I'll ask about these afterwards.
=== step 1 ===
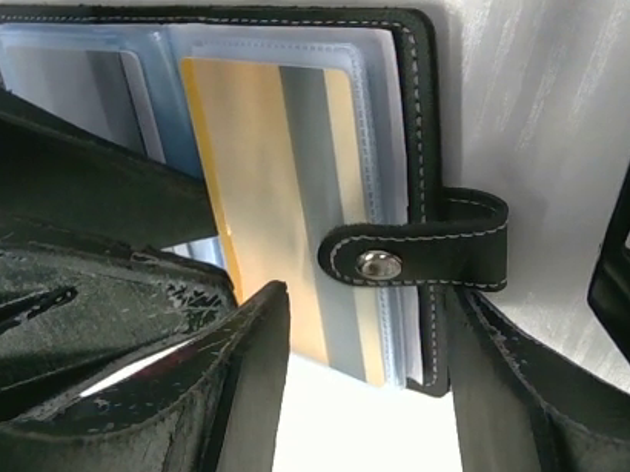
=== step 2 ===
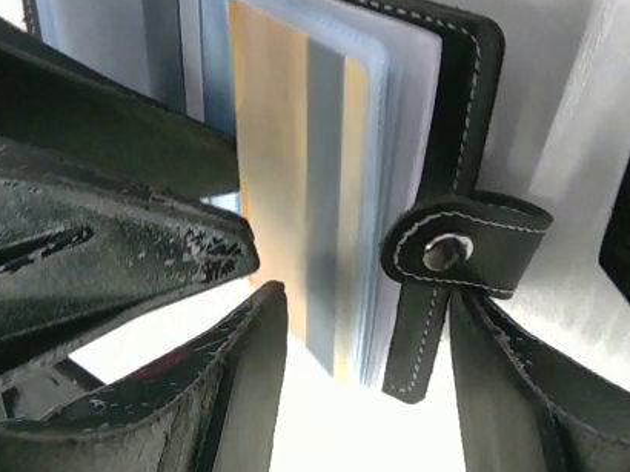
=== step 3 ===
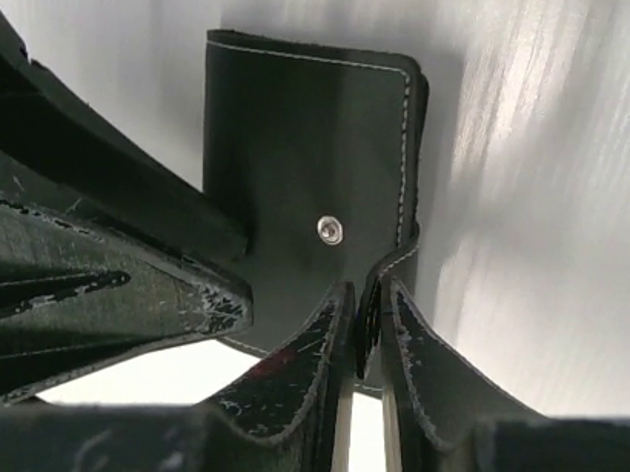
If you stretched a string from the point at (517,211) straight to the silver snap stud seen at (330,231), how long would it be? Approx. 5.4 centimeters
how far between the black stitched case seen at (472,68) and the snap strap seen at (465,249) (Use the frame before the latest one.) Approx. 3.7 centimeters
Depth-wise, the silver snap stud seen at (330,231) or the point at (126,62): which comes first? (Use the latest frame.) The silver snap stud seen at (330,231)
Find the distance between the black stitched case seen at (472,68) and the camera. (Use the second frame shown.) Approx. 11.4 centimeters
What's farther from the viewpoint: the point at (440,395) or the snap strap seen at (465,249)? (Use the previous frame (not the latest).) The point at (440,395)
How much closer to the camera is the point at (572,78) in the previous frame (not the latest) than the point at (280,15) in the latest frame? 7.1 centimeters
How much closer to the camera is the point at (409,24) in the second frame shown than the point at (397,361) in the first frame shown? 4.3 centimeters
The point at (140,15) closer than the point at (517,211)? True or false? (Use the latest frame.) False
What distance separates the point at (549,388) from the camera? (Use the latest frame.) Approx. 17.7 centimeters
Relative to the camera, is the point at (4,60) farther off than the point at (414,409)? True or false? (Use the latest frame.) True
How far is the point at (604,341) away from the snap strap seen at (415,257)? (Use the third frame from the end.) Approx. 4.7 centimeters
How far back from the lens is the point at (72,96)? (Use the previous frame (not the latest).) Approx. 15.3 centimeters
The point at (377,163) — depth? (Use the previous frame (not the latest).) Approx. 13.4 centimeters
